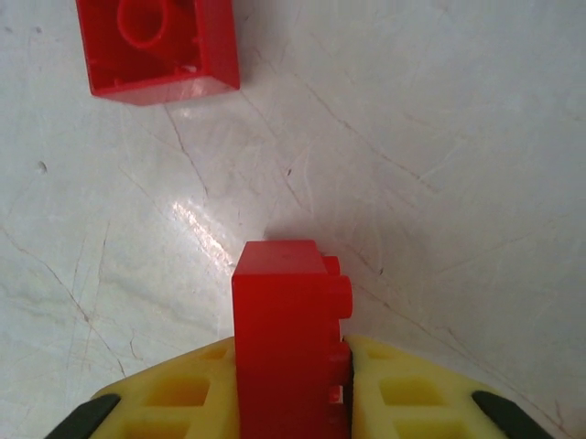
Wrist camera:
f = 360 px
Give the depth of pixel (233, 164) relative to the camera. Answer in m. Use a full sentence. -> The distance from the camera to pixel (233, 164) comes out to 0.104 m.
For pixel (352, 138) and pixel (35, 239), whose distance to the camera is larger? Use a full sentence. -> Between pixel (35, 239) and pixel (352, 138), the one that lies farther from the camera is pixel (35, 239).
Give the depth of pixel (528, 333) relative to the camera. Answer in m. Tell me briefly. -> The camera is separated from pixel (528, 333) by 0.092 m.
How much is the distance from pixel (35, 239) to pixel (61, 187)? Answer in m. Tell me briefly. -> The 3D distance between pixel (35, 239) and pixel (61, 187) comes to 0.023 m.
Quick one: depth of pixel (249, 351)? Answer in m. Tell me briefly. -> The camera depth at pixel (249, 351) is 0.073 m.
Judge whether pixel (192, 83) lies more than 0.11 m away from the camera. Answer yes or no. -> no
